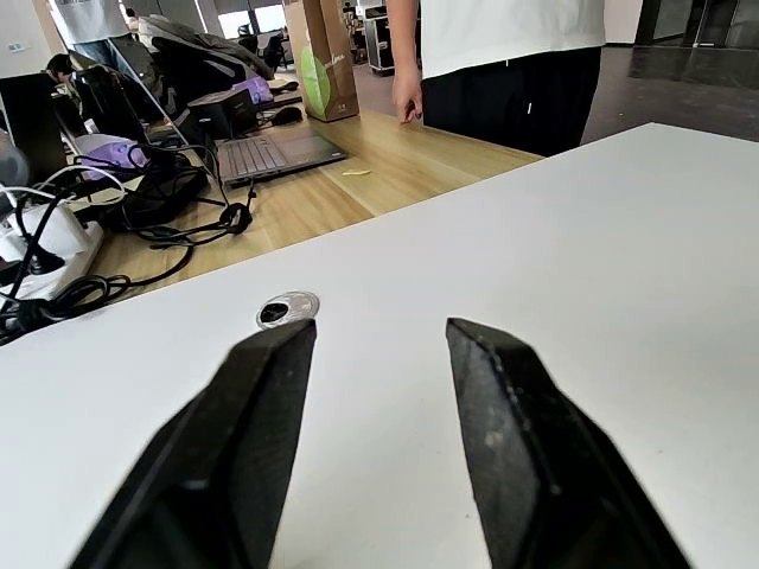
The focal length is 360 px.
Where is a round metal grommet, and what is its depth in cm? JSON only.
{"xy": [291, 307], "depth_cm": 34.8}
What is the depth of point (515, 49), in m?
0.700
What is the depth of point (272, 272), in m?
0.406
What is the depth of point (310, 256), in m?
0.422
